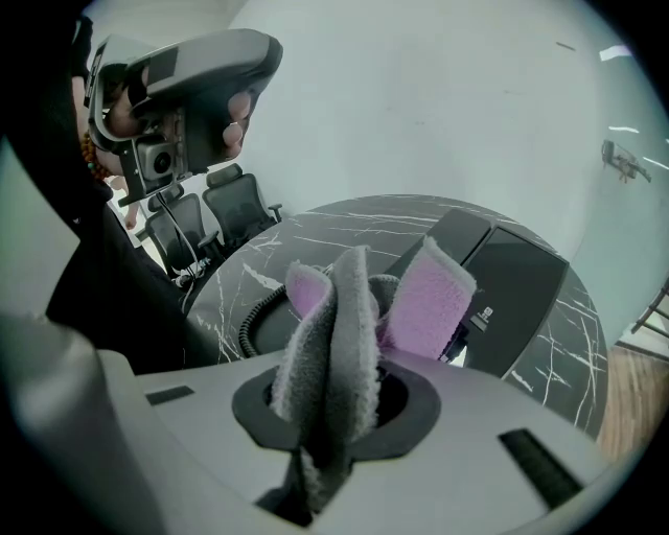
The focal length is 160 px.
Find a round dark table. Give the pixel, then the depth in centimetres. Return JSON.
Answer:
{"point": [315, 232], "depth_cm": 40.1}
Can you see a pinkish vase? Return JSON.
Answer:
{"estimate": false}
